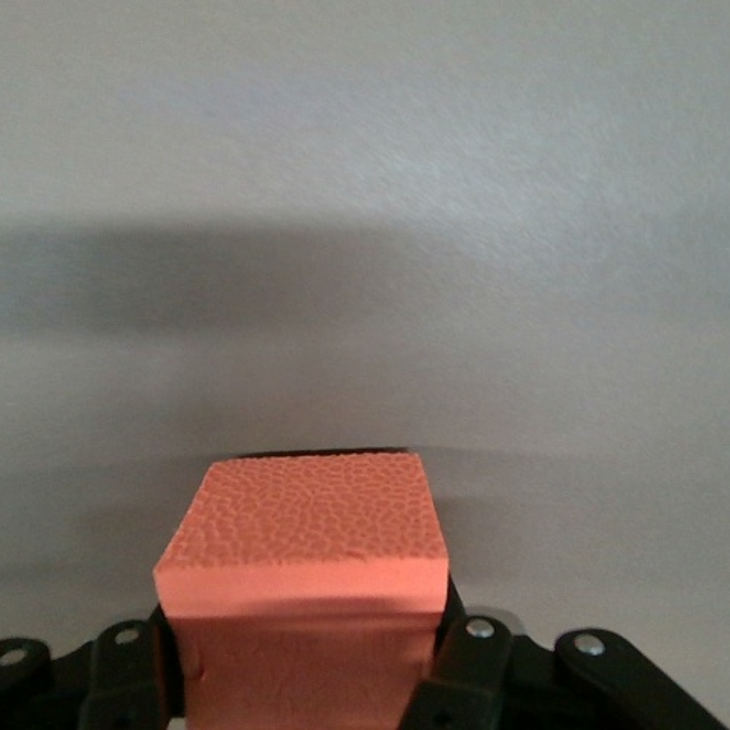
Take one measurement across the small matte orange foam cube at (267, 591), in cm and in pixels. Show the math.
Real size ≈ 5.6 cm
Edge pixels: (158, 591), (446, 591)
Apparent size = 446 − 158 = 288 px
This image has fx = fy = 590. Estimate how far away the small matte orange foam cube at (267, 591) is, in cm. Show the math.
Depth = focal length × real size ÷ apparent size = 590 × 5.6 ÷ 288 = 11.5 cm
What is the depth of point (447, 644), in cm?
11.2
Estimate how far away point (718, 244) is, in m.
0.16
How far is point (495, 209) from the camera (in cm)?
15.7
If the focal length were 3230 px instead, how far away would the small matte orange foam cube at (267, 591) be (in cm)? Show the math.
Depth = focal length × real size ÷ apparent size = 3230 × 5.6 ÷ 288 = 62.8 cm
